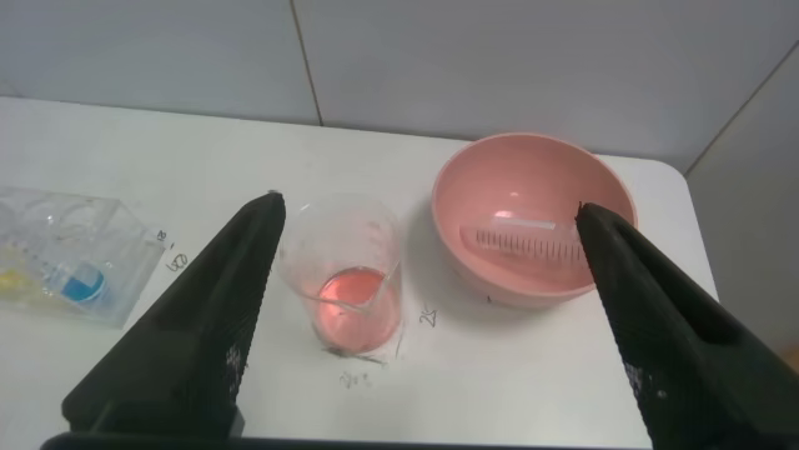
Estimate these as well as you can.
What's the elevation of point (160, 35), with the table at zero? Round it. It's 10 cm up.
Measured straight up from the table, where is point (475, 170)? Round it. It's 5 cm up.
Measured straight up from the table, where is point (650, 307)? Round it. Its height is 23 cm.
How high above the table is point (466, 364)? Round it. It's 0 cm up.
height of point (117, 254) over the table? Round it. Its height is 4 cm.
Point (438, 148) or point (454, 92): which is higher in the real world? Point (454, 92) is higher.
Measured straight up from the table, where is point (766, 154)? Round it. Its height is 2 cm.
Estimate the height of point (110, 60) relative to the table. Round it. Its height is 7 cm.
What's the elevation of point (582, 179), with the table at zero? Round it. Its height is 5 cm.
